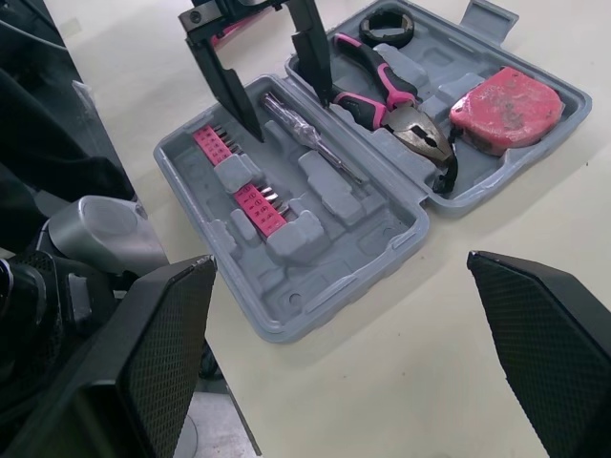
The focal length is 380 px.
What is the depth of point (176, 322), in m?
0.074
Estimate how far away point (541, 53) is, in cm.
28.8
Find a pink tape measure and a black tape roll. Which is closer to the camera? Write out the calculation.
Pink tape measure: at (511, 100), depth ≈ 24.0 cm
Black tape roll: at (387, 23), depth ≈ 32.7 cm
Comparison: 24.0 < 32.7
Answer: pink tape measure
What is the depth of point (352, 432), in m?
0.193
